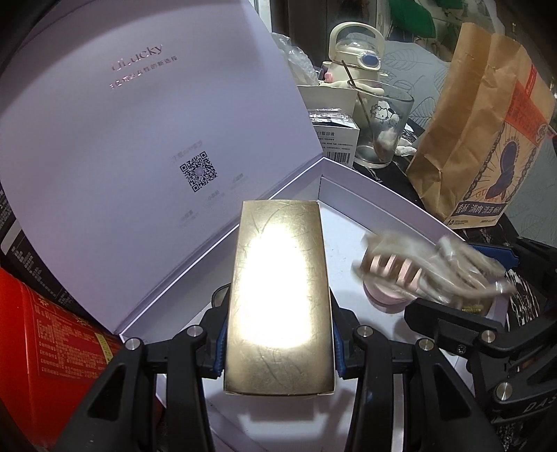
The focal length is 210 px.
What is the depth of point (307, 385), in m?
0.069
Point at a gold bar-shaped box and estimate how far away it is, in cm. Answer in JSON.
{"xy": [279, 341], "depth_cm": 7.9}
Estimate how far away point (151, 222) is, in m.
0.106
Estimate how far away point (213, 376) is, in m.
0.064
